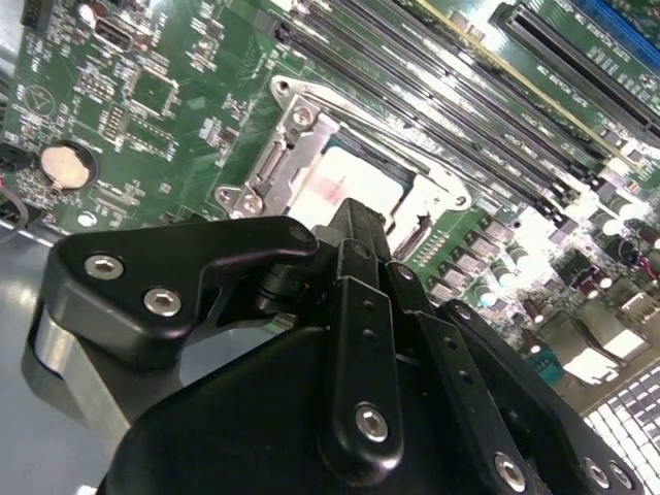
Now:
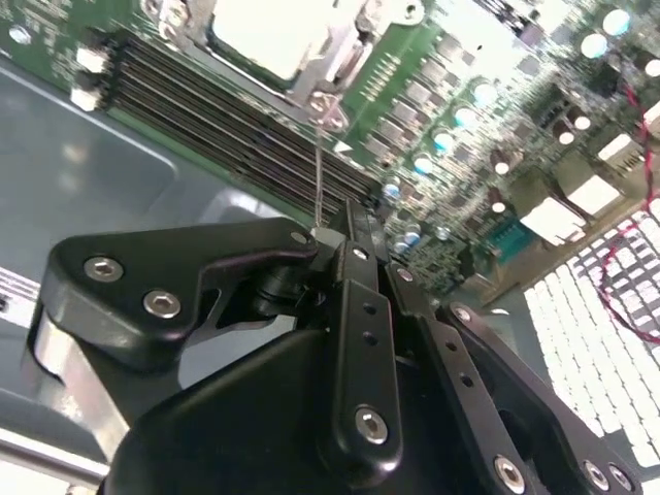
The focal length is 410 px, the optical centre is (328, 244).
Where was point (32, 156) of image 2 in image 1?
hidden
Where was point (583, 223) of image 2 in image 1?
[615, 365]
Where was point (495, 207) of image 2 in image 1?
[532, 349]
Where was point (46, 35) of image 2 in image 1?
[114, 218]
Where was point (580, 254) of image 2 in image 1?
[618, 394]
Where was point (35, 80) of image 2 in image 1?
hidden
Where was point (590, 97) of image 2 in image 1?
[606, 258]
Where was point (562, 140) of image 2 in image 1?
[590, 296]
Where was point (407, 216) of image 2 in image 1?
hidden
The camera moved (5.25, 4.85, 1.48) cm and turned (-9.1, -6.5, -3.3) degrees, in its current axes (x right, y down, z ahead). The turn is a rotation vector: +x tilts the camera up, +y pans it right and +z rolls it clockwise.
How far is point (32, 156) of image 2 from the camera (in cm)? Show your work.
In image 1: hidden, so can't triangulate
Depth by eye ≈ 17.6 cm
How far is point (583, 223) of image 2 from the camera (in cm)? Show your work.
In image 1: (615, 365)
Lens distortion: small
With the camera's turn undone = (615, 365) rotated by (9.1, 6.5, 3.3) degrees = (671, 323)
Disparity in y = 323 - 223 = 100 px
Pixels from centre = 323 - 244 = 79 px
Depth = (focal length * move down - pixels from centre * move ahead) / disparity = (410 * 4.85 - 79 * 1.48) / 100 = (1988.5 - 116.92) / 100 = 1871.58 / 100 = 18.7 cm
